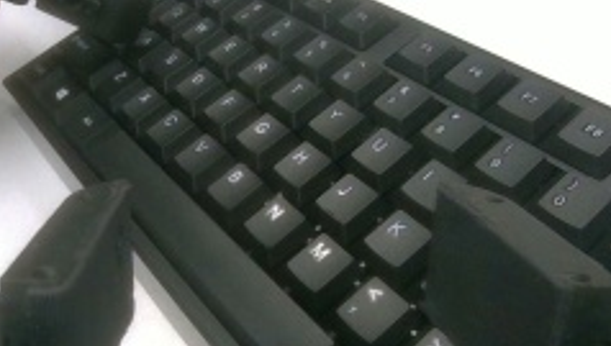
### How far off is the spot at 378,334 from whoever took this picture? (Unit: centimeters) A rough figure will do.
Looks like 14 cm.

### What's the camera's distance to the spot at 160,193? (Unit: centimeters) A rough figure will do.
The spot at 160,193 sits about 17 cm away.

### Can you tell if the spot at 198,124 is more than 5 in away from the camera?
Yes

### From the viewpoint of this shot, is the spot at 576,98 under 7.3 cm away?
No

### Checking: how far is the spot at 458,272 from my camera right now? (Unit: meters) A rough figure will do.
Estimated at 0.09 m.

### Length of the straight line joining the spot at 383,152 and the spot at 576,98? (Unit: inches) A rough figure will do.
About 2 in, straight-line.

